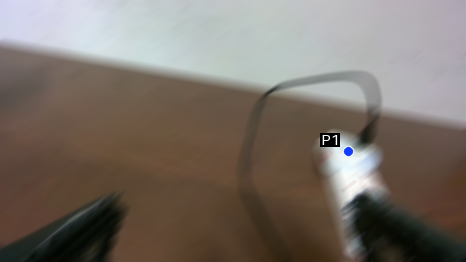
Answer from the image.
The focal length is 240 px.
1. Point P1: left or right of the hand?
Right!
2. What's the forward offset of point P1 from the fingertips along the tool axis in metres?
0.209m in the pointing direction.
